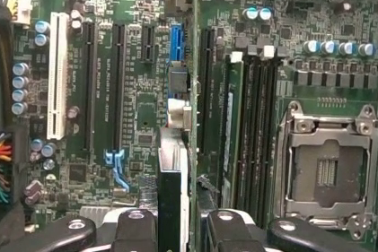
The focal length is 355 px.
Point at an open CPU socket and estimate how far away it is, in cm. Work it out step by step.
Pixel: (325, 168)
Edges: (284, 168), (376, 173)
Size in the image = √((376 − 284)² + (173 − 168)²) = 92 px
Actual size ≈ 7.1 cm
Distance from the camera = focal length × actual size / size in the image = 355 × 7.1 / 92 = 27.4 cm
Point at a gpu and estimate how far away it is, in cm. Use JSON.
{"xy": [172, 203], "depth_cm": 12.0}
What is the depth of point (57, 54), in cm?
23.8
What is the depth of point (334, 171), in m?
0.259
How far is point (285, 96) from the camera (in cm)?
25.6
